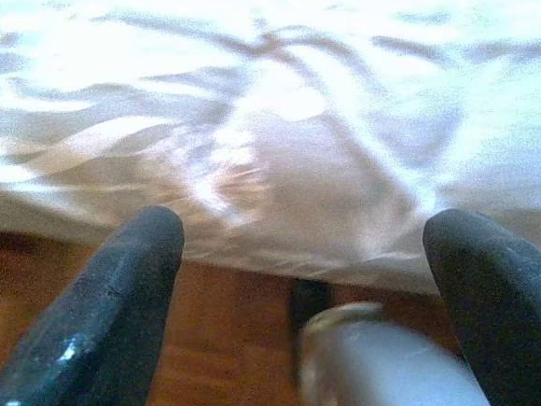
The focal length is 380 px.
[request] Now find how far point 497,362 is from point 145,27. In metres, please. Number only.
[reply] 0.244
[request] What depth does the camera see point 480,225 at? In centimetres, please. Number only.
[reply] 8.3
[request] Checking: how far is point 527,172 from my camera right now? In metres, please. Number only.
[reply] 0.218
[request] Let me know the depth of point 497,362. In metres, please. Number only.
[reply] 0.071
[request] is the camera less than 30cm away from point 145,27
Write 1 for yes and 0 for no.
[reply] 1
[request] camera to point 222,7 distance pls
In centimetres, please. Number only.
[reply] 23.0
